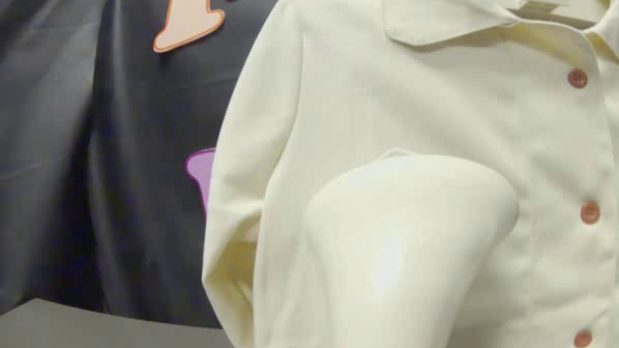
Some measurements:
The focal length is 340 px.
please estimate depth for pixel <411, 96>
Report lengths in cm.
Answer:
18.4 cm or so.
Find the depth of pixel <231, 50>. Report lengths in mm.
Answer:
589 mm, roughly.
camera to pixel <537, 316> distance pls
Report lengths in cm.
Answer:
It's roughly 15.2 cm from the lens.
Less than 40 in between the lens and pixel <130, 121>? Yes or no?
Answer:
yes
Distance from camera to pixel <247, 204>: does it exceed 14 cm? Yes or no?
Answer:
yes
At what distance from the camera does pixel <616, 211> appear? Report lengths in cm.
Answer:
Close to 14.2 cm.
